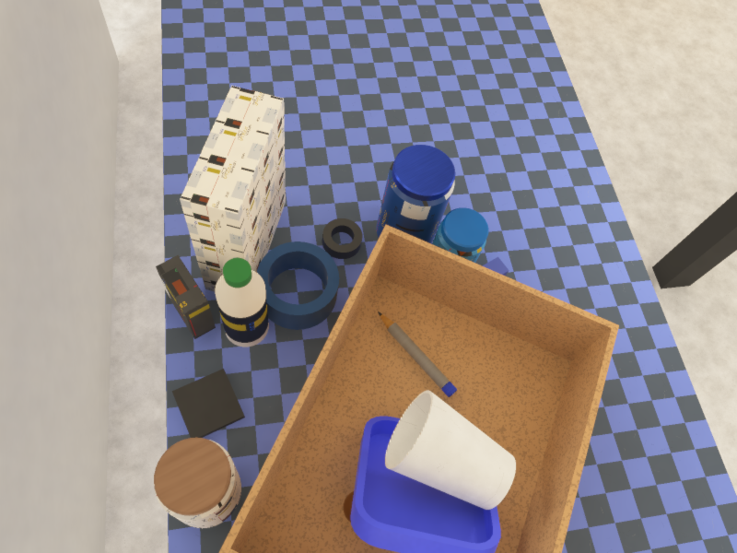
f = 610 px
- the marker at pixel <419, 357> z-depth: 78.3cm
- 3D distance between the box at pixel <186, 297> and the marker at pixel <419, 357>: 29.6cm
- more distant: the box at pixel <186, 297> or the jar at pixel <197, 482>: The box
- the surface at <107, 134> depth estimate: 187.3cm
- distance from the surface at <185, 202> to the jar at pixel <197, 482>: 27.8cm
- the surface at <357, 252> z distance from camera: 86.2cm
